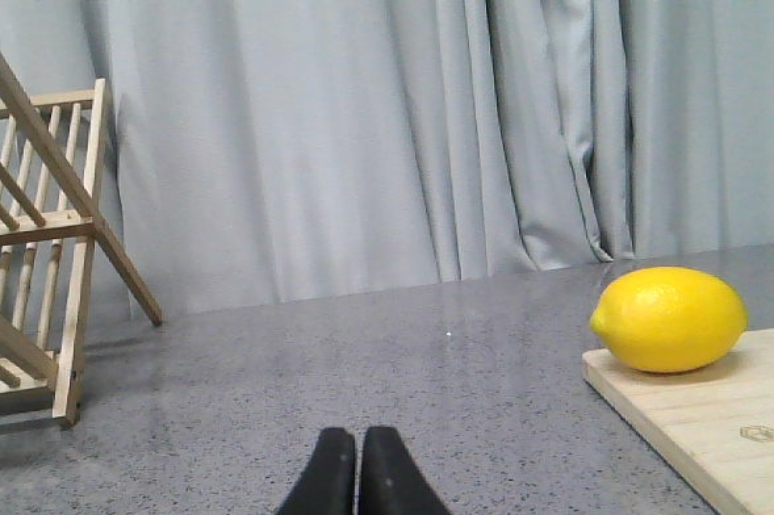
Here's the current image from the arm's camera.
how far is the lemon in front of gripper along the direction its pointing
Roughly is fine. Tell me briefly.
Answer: The along-axis distance from the fingertips to the lemon works out to 24 cm.
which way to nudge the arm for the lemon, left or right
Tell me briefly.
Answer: To grasp the lemon, the jaws have to slide right.
